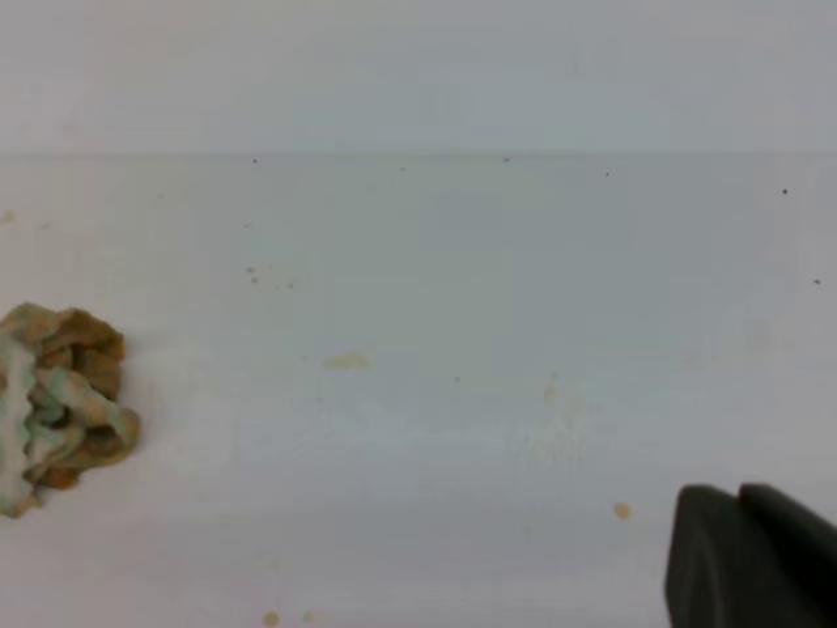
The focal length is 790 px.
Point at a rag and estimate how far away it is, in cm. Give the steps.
Position in the image: (59, 407)
Edges: (70, 309), (70, 487)
Size in pixels = 487 − 309 = 178 px
Actual size ≈ 7.9 cm
Distance = focal length × actual size / size in pixels = 790 × 7.9 / 178 = 35.1 cm
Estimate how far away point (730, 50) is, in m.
0.550
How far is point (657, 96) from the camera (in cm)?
57.0
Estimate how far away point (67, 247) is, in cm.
48.0
